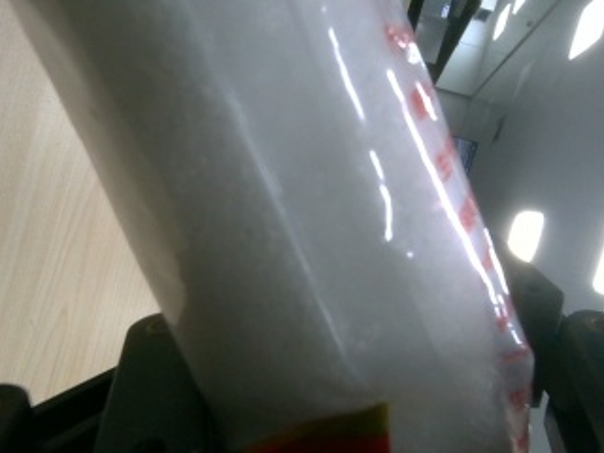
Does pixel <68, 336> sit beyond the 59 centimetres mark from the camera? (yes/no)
No.
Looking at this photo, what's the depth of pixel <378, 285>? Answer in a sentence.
The distance from the camera to pixel <378, 285> is 6.1 centimetres.
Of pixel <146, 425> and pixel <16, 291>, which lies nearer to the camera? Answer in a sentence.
From the camera's viewpoint, the closer of pixel <146, 425> and pixel <16, 291> is pixel <146, 425>.
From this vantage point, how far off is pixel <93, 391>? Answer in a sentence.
Looking through the camera, pixel <93, 391> is about 7.5 centimetres away.
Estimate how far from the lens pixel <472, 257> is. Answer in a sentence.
From the lens, pixel <472, 257> is about 6.5 centimetres away.
